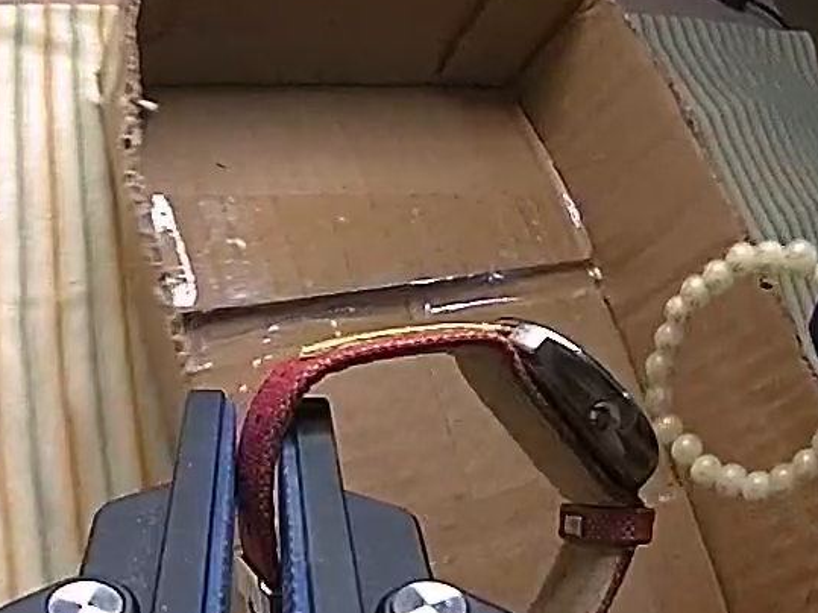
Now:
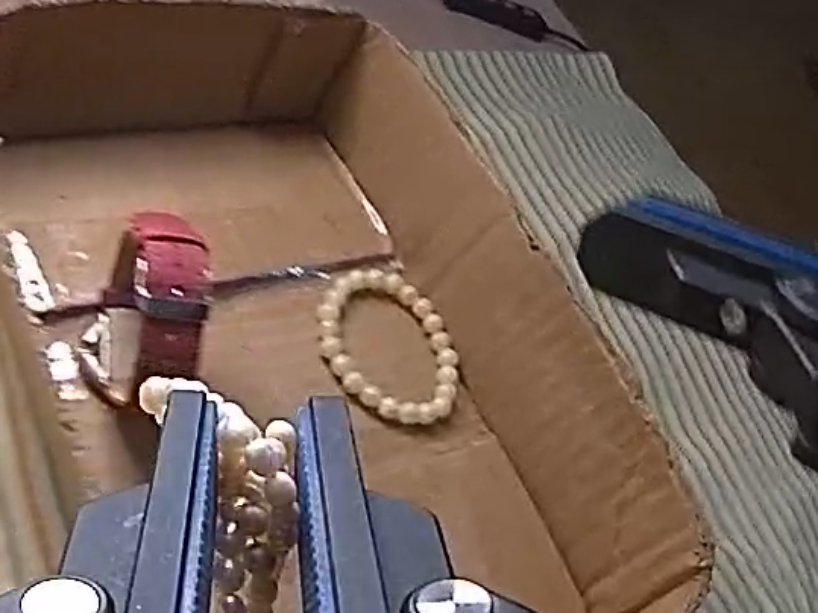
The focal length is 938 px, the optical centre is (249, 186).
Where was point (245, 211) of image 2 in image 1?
[431, 198]
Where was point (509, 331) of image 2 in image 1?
[718, 375]
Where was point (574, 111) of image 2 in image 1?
[776, 96]
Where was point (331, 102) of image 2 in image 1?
[535, 71]
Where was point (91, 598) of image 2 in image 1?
on the gripper
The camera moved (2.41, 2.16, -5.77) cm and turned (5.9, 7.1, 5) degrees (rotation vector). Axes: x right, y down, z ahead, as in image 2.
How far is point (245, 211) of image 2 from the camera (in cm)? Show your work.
In image 1: (431, 198)
Lens distortion: small
Without the rotation = (431, 198) rotated by (-5.9, -7.1, -5) degrees = (318, 283)
Shift in x = 318 - 245 = 73 px
Pixels from centre = 318 - 249 = 69 px
Depth = (focal length · move right - pixels from centre · move ahead) / shift = (938 · 2.41 - 69 · (-5.77)) / 73 = (2260.58 - (-398.13)) / 73 = 2658.71 / 73 = 36.4 cm
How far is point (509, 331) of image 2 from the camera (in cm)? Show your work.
In image 1: (718, 375)
Lens distortion: too large to triangulate
Depth by eye ≈ 32.5 cm
